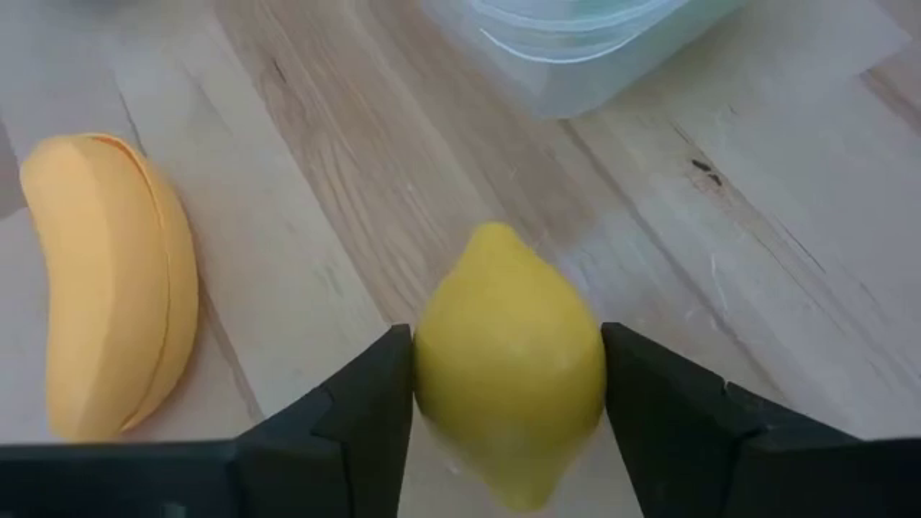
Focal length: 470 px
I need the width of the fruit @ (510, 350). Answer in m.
0.042 m

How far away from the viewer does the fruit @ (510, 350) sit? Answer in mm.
88 mm

